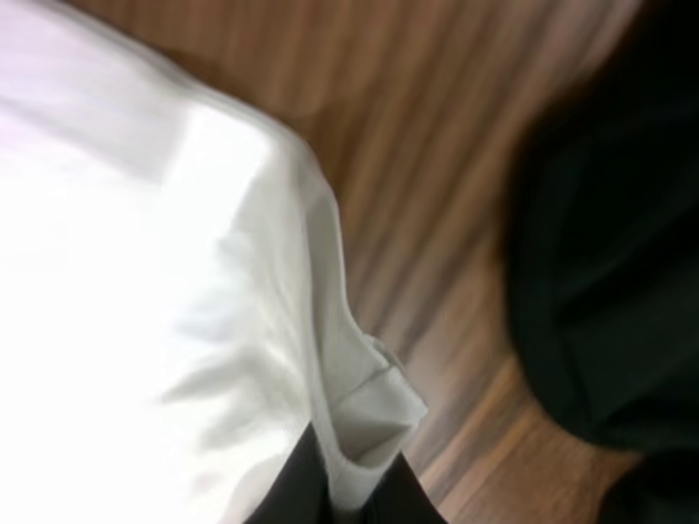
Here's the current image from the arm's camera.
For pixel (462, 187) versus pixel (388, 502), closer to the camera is pixel (388, 502).
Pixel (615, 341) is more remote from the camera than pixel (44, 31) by 24 mm.
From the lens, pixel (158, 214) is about 100 mm away.
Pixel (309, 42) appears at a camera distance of 87 mm.
